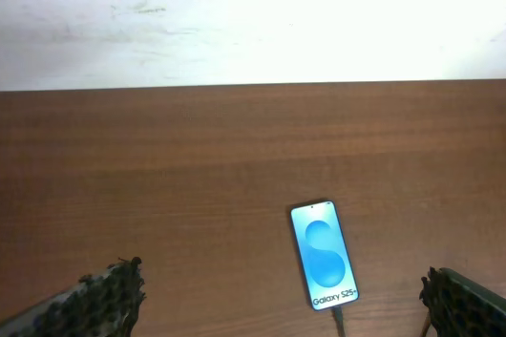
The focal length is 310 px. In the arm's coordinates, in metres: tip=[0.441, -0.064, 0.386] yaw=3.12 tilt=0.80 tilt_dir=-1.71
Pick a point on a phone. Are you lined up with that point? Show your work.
Phone: pixel (326, 263)
Going straight down, the gripper lands at: (255, 282)
Error right in the image ≈ 0.107 m
Error up in the image ≈ 0.029 m
Image right, in the arm's axes = (cos(yaw), sin(yaw)) = (cos(3.12), sin(3.12)) = (-1.000, 0.022)
Image up, in the arm's axes = (-sin(yaw), cos(yaw)) = (-0.022, -1.000)
Move = error right × image right + error up × image up = 0.107 × (-1.000, 0.022) + 0.029 × (-0.022, -1.000) = (-0.108, -0.027) m
New position = tip + move = (0.441, -0.064) + (-0.108, -0.027) = (0.333, -0.091) m
Distance to move = √((-0.108)² + (-0.027)²) = 0.111 m
Lined up (within 0.02 m)? 0.111 ≥ 0.02, so no
